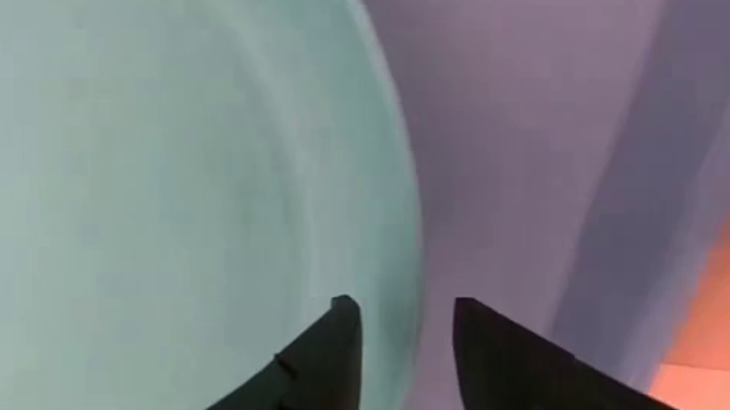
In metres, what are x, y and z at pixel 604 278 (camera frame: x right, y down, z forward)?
(0.063, 0.019, 0.129)

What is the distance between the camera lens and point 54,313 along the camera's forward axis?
0.13 m

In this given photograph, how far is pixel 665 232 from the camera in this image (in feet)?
0.39

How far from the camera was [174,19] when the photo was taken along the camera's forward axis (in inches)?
4.41

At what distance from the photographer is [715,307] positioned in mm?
149

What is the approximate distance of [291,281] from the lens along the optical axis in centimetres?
12.9

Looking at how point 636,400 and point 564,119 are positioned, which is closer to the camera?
point 636,400

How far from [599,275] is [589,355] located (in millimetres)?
22

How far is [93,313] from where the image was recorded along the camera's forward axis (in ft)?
0.43

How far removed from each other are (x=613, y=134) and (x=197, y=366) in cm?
12.8

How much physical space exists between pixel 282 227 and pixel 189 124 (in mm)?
33

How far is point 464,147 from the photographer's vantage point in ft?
0.43

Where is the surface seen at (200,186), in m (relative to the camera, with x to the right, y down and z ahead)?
(-0.041, -0.004, 0.123)

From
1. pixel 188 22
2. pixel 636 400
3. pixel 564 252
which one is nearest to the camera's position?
pixel 636 400

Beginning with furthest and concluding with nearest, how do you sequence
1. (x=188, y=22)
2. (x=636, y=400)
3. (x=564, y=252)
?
(x=564, y=252) > (x=188, y=22) > (x=636, y=400)

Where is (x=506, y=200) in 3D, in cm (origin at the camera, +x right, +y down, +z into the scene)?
(3.8, -0.1, 13.4)

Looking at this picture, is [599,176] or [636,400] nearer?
[636,400]

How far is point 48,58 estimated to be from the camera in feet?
0.38

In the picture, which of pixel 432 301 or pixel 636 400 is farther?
pixel 432 301

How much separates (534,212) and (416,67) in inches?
1.97

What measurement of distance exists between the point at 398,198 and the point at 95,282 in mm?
84

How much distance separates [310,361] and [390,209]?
53mm

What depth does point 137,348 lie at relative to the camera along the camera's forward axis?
5.32 inches
